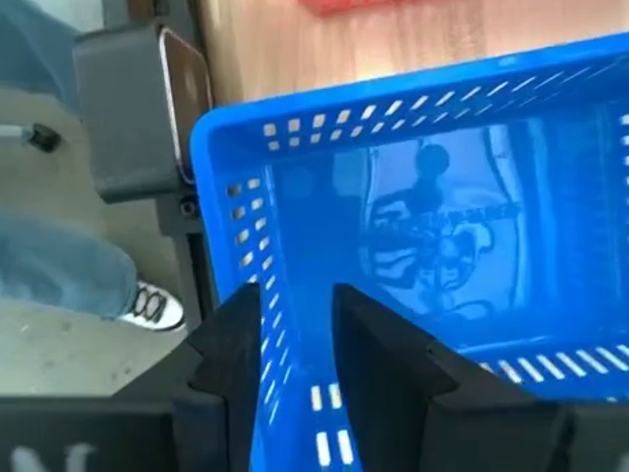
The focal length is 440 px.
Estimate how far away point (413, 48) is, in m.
0.157
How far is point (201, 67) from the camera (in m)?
0.152
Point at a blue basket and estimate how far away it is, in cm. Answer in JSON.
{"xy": [465, 212], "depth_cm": 16.4}
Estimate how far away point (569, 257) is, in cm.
16.4
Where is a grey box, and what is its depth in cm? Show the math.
Pixel: (140, 110)
Edge pixels: (132, 27), (161, 193)
Size in the image = sqrt((161 - 132)**2 + (193 - 27)**2) = 169 px
Real size ~ 4.2 cm
Depth = focal length * real size / size in the image = 440 * 4.2 / 169 = 10.9 cm
